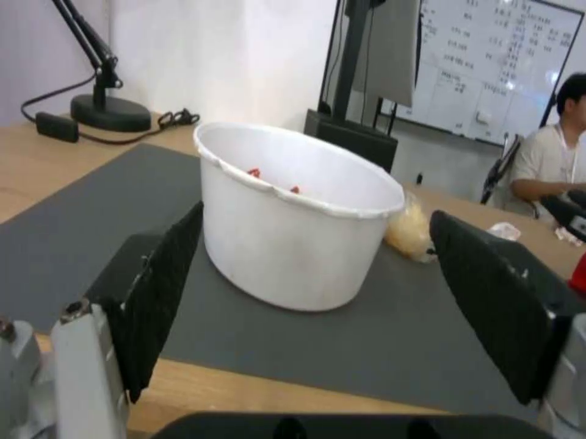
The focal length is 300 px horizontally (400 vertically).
Operator: Given the surface at (152, 171) and the surface at (453, 380), return the one closer to the camera.
A. the surface at (453, 380)
B. the surface at (152, 171)
Robot: A
Operator: Is the surface at (466, 57) further back in the scene than the surface at (284, 86)?
A. Yes
B. No
Robot: A
Operator: Estimate the camera's range to the surface at (195, 400).
A. 88.6 cm
B. 192.4 cm
C. 18.8 cm
D. 40.8 cm
Robot: C
Operator: What's the range from the camera to the surface at (316, 242)?
A. 15.8 cm
B. 10.4 cm
C. 24.2 cm
D. 37.1 cm
Robot: C
